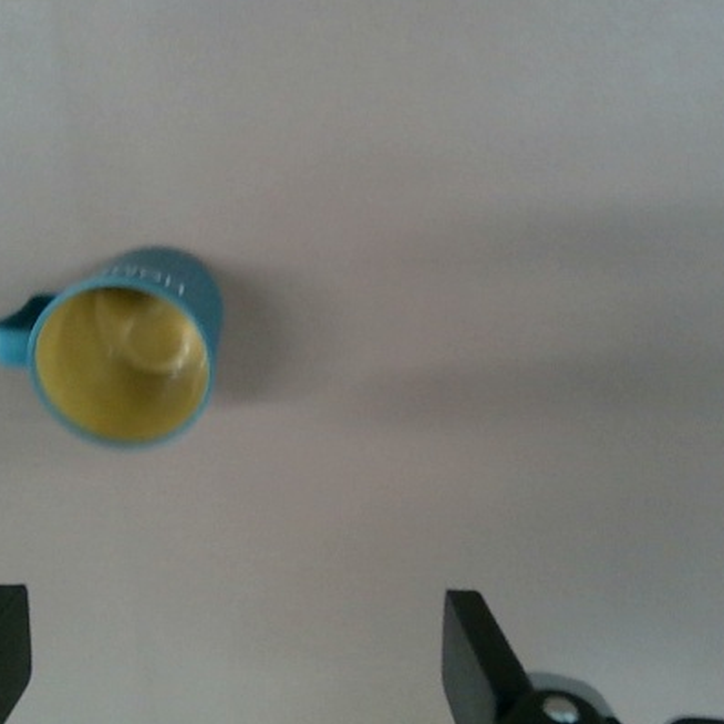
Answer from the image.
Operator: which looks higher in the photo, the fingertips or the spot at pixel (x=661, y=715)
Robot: the fingertips
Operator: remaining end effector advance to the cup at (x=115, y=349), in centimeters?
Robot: around 25.2 centimetres
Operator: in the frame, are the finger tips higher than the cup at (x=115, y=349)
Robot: no
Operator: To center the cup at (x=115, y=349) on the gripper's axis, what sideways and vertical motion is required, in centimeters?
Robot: left 8.7 centimetres; up 3.0 centimetres
